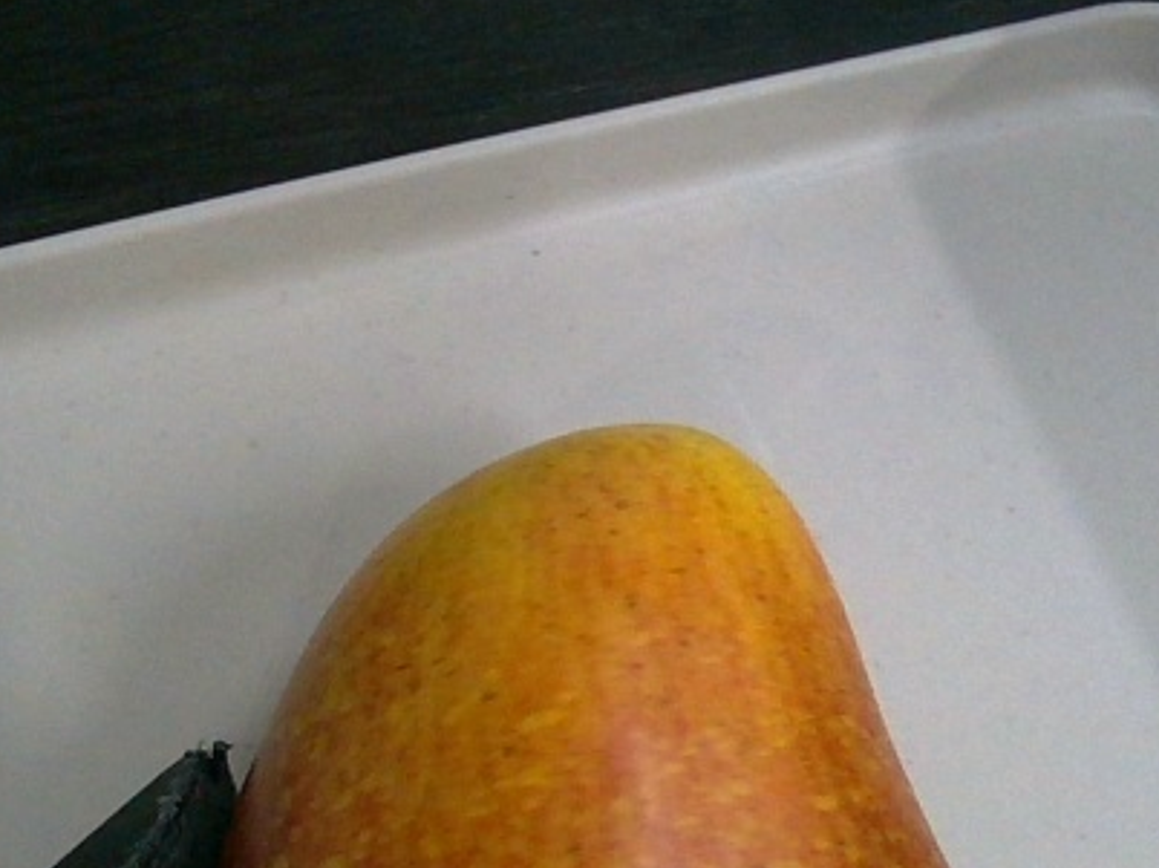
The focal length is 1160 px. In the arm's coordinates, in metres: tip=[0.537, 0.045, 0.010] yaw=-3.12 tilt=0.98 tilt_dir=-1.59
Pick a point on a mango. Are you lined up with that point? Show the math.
Mango: pixel (629, 849)
Going straight down, the gripper lands at: (696, 761)
Error right in the image ≈ -0.007 m
Error up in the image ≈ -0.011 m
Image right, in the arm's axes = (cos(yaw), sin(yaw)) = (cos(-3.12), sin(-3.12)) = (-1.000, -0.022)
Image up, in the arm's axes = (-sin(yaw), cos(yaw)) = (0.022, -1.000)
Move = error right × image right + error up × image up = -0.007 × (-1.000, -0.022) + (-0.011) × (0.022, -1.000) = (0.007, 0.011) m
Target = tip + move = (0.537, 0.045) + (0.007, 0.011) = (0.544, 0.056) m
Distance to move = √(0.007² + 0.011²) = 0.013 m
Lined up (within 0.02 m)? 0.013 < 0.02, so yes
